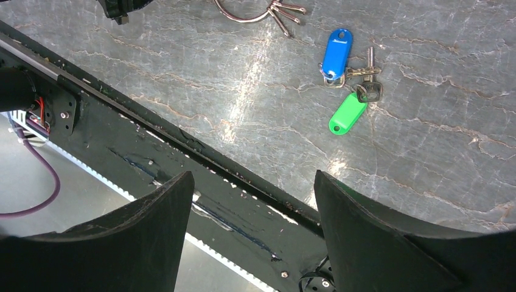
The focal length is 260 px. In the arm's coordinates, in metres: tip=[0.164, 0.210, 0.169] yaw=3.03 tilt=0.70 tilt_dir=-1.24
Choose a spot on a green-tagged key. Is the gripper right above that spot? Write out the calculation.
Green-tagged key: pixel (347, 114)
Where the gripper would land: (302, 127)
Gap right in the picture ≈ 0.046 m
Gap up in the picture ≈ 0.018 m
Picture right, in the arm's axes = (cos(yaw), sin(yaw)) = (cos(3.03), sin(3.03)) = (-0.994, 0.111)
Picture up, in the arm's axes = (-sin(yaw), cos(yaw)) = (-0.111, -0.994)
Move = gap right × picture right + gap up × picture up = 0.046 × (-0.994, 0.111) + 0.018 × (-0.111, -0.994) = (-0.048, -0.013) m
New position = tip + move = (0.164, 0.210) + (-0.048, -0.013) = (0.116, 0.197) m
Distance to move = √((-0.048)² + (-0.013)²) = 0.050 m
Lined up (within 0.02 m)? 0.050 ≥ 0.02, so no
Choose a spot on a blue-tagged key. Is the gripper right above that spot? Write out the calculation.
Blue-tagged key: pixel (336, 53)
Where the gripper would land: (302, 127)
Gap right in the picture ≈ 0.032 m
Gap up in the picture ≈ 0.076 m
Picture right, in the arm's axes = (cos(yaw), sin(yaw)) = (cos(3.03), sin(3.03)) = (-0.994, 0.111)
Picture up, in the arm's axes = (-sin(yaw), cos(yaw)) = (-0.111, -0.994)
Move = gap right × picture right + gap up × picture up = 0.032 × (-0.994, 0.111) + 0.076 × (-0.111, -0.994) = (-0.040, -0.072) m
New position = tip + move = (0.164, 0.210) + (-0.040, -0.072) = (0.124, 0.138) m
Distance to move = √((-0.040)² + (-0.072)²) = 0.082 m
Lined up (within 0.02 m)? 0.082 ≥ 0.02, so no
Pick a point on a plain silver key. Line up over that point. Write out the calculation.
Plain silver key: pixel (364, 72)
Where the gripper would land: (302, 127)
Gap right in the picture ≈ 0.059 m
Gap up in the picture ≈ 0.059 m
Picture right, in the arm's axes = (cos(yaw), sin(yaw)) = (cos(3.03), sin(3.03)) = (-0.994, 0.111)
Picture up, in the arm's axes = (-sin(yaw), cos(yaw)) = (-0.111, -0.994)
Move = gap right × picture right + gap up × picture up = 0.059 × (-0.994, 0.111) + 0.059 × (-0.111, -0.994) = (-0.065, -0.052) m
New position = tip + move = (0.164, 0.210) + (-0.065, -0.052) = (0.099, 0.158) m
Distance to move = √((-0.065)² + (-0.052)²) = 0.083 m
Already lined up (within 0.02 m)? 0.083 ≥ 0.02, so no
